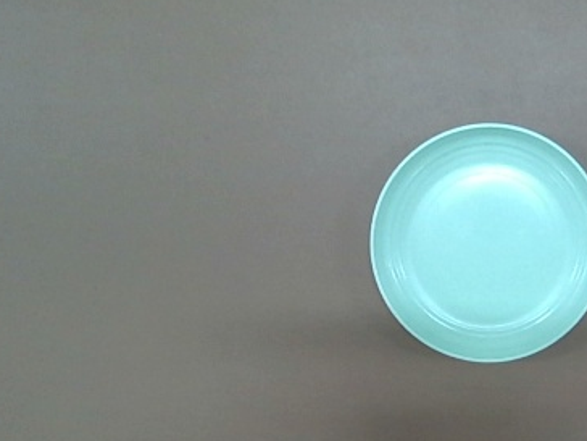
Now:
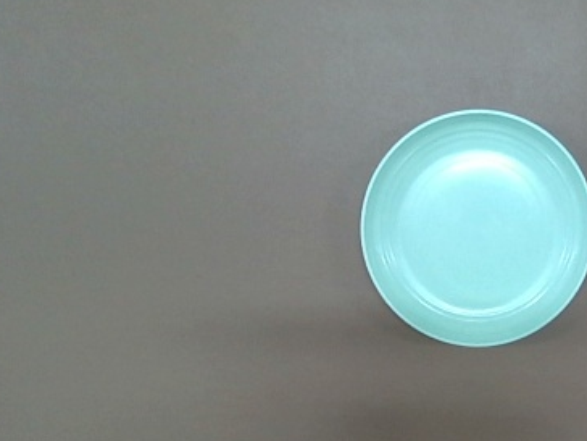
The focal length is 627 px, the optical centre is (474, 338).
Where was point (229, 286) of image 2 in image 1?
[241, 299]
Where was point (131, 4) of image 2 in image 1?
[147, 22]
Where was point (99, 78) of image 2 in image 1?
[115, 95]
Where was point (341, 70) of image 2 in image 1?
[351, 84]
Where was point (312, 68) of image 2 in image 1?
[323, 83]
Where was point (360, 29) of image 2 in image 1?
[371, 44]
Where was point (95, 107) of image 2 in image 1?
[112, 123]
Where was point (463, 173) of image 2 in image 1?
[474, 187]
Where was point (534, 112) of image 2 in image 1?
[546, 125]
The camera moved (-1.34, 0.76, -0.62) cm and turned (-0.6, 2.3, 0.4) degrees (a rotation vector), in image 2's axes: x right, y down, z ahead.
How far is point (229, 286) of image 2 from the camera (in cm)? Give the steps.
Match in image 1: (241, 299)
Lens distortion: small
Corrected for the turn = (241, 299) rotated by (0.6, -2.3, -0.4) degrees = (211, 293)
Parallax in x = 211 − 229 = -18 px
Pixels from centre = 211 − 474 = -263 px
Depth = (focal length × move right − pixels from centre × move ahead) / parallax = (627 × (-1.34) − (-263) × (-0.62)) / (-18) = (-840.18 − 163.06) / (-18) = -1003.24 / (-18) = 55.7 cm
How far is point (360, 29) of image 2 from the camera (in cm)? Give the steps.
Match in image 1: (371, 44)
Lens distortion: small
Corrected for the turn = (371, 44) rotated by (0.6, -2.3, -0.4) degrees = (342, 35)
Parallax in x = 342 − 360 = -18 px
Pixels from centre = 342 − 474 = -132 px
Depth = (focal length × move right − pixels from centre × move ahead) / parallax = (627 × (-1.34) − (-132) × (-0.62)) / (-18) = (-840.18 − 81.84) / (-18) = -922.02 / (-18) = 51.2 cm
